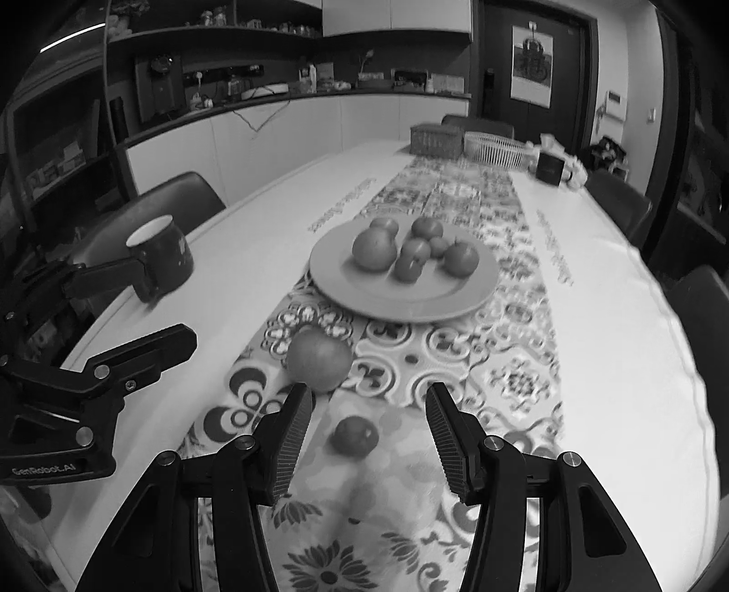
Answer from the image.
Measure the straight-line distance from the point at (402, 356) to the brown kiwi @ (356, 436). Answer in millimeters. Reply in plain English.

Looks like 91 mm.

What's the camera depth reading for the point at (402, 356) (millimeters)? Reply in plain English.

Depth: 237 mm.

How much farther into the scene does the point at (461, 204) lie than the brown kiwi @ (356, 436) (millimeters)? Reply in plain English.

Roughly 317 mm.

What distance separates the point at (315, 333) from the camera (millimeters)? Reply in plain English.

197 mm or so.

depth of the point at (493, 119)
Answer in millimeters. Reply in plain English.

That's 1666 mm.

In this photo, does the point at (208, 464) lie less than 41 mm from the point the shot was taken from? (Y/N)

N

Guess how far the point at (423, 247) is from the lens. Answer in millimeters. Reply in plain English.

I'd estimate 305 mm.

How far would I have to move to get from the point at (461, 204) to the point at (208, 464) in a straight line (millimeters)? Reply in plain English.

approx 532 mm

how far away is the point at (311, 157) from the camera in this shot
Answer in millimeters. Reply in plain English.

Around 1486 mm.

